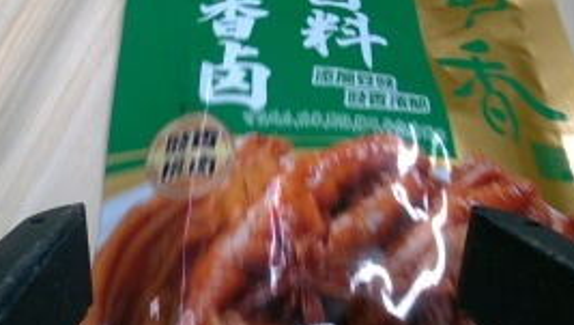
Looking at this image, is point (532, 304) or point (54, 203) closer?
point (532, 304)

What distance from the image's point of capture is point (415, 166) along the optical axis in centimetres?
13.9

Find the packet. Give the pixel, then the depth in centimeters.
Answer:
[295, 80], 14.8 centimeters

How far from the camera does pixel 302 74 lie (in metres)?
0.150

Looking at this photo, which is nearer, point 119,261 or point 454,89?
point 119,261

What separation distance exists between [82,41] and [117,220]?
2.70 inches

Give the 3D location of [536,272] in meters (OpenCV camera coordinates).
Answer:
(0.040, 0.018, 0.079)

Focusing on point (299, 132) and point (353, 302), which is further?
point (299, 132)

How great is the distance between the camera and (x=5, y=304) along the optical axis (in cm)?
5.7

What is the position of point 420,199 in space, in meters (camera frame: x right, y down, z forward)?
(0.036, 0.010, 0.133)

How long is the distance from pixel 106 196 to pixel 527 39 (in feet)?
0.536

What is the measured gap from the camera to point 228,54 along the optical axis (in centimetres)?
15.1

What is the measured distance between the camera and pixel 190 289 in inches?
4.36

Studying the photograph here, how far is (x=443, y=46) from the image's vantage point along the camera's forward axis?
17.2cm

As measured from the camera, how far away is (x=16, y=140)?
0.436ft

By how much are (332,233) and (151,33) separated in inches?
3.55

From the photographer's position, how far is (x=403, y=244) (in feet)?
0.412

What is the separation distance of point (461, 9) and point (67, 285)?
0.170 metres
